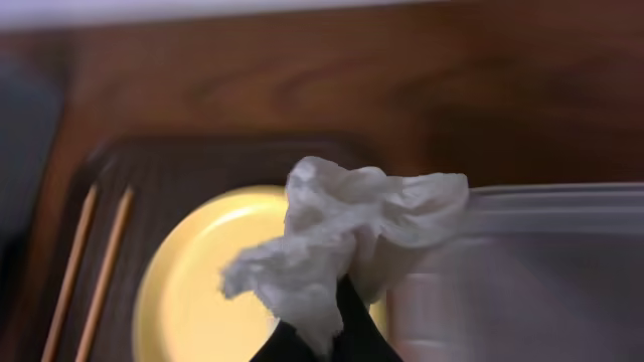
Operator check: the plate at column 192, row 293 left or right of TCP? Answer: left
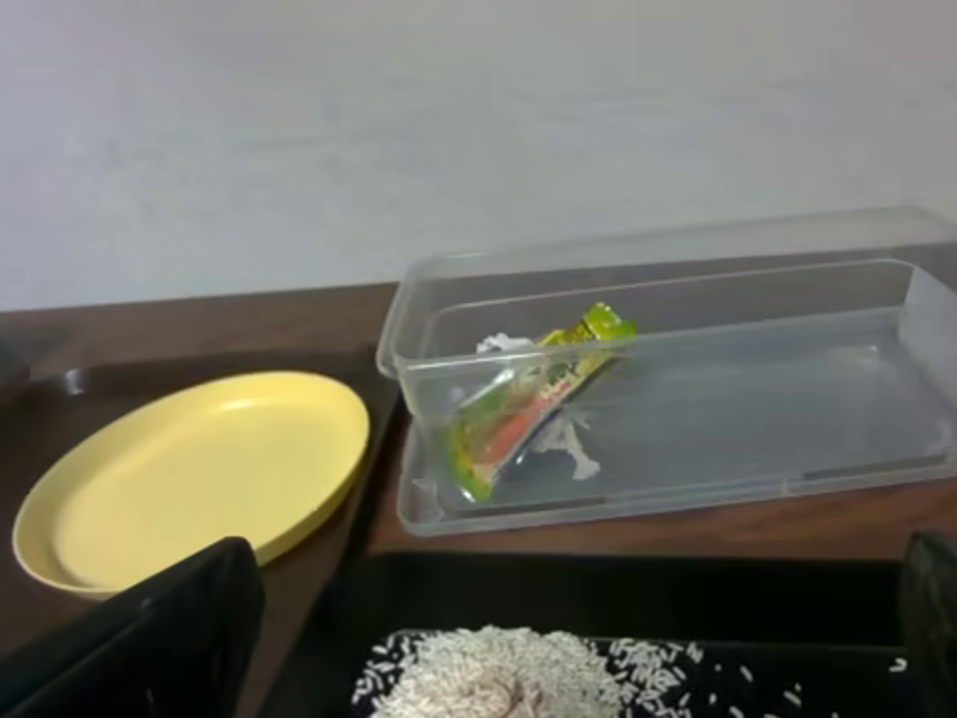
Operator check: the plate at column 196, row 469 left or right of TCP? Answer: left
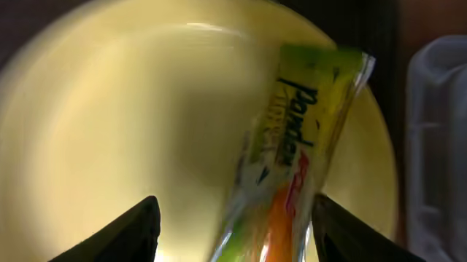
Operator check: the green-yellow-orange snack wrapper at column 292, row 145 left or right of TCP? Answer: right
